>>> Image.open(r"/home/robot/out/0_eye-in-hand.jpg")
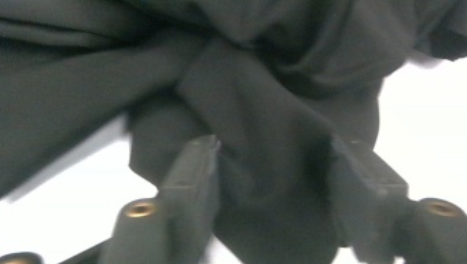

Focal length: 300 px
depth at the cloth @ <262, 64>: 13 cm
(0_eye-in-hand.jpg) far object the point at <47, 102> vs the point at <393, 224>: the point at <47, 102>
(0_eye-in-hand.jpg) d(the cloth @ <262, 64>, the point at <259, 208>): 6 cm
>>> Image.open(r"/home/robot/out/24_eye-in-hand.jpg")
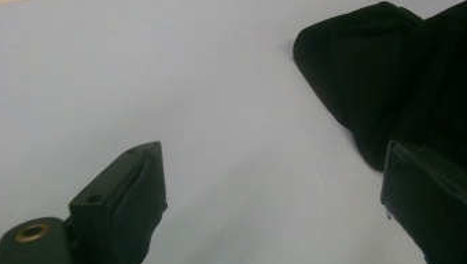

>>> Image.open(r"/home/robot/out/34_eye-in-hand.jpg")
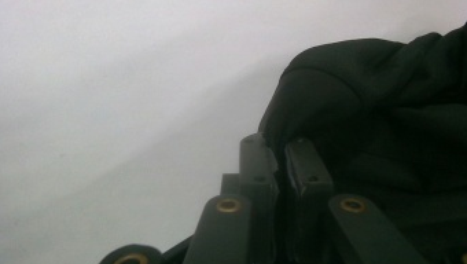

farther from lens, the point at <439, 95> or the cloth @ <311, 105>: the point at <439, 95>
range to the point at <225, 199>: 7 cm
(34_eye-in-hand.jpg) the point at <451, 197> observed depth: 16 cm
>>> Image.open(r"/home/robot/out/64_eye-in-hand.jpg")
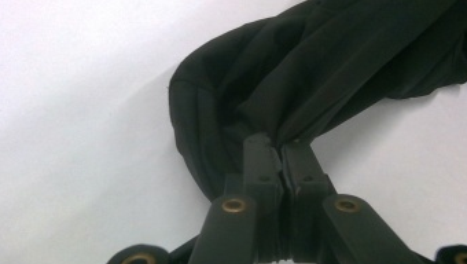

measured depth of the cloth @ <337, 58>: 15 cm
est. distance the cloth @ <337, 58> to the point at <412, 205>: 10 cm
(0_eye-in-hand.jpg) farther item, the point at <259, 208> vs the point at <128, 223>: the point at <259, 208>
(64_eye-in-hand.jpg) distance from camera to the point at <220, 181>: 14 cm
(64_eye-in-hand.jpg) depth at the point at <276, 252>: 8 cm
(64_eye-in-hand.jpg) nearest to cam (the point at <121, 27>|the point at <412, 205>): the point at <412, 205>
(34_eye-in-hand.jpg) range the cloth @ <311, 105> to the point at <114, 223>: 10 cm
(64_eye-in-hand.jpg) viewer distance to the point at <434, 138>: 20 cm
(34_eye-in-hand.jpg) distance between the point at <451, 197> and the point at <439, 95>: 6 cm
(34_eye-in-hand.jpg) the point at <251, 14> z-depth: 23 cm
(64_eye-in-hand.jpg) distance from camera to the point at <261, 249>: 8 cm
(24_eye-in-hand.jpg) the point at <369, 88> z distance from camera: 23 cm
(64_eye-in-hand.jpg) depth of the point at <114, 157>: 17 cm
